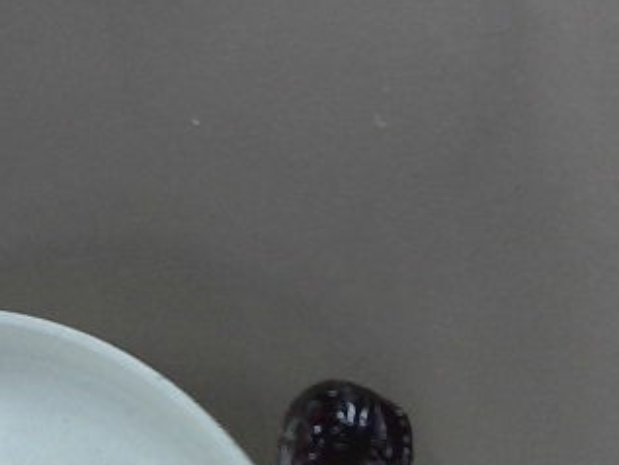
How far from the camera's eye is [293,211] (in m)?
0.253

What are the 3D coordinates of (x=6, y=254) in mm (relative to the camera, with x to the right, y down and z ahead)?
(-88, 7, 261)

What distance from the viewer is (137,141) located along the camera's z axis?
10.22 inches

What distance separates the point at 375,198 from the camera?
0.251 metres

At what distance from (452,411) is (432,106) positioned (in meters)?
0.083

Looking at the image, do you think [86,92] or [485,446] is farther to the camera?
[86,92]

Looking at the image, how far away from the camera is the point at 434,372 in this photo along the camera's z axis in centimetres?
24.5

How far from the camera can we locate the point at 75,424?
0.246 m

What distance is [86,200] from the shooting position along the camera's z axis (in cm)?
26.0

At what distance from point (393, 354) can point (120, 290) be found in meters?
0.079

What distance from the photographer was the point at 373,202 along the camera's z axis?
25.1cm

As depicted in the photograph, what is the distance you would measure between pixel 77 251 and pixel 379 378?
94mm

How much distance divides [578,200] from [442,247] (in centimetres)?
3.8

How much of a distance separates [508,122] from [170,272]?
10.3cm

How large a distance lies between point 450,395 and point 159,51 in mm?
127

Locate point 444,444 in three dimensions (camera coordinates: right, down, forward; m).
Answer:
(0.036, 0.057, 0.243)

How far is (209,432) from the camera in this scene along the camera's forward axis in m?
0.223

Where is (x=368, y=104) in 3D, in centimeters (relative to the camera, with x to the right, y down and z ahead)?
(1.6, -3.6, 25.3)

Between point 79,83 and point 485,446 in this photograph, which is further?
point 79,83

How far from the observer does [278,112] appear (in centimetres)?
25.6
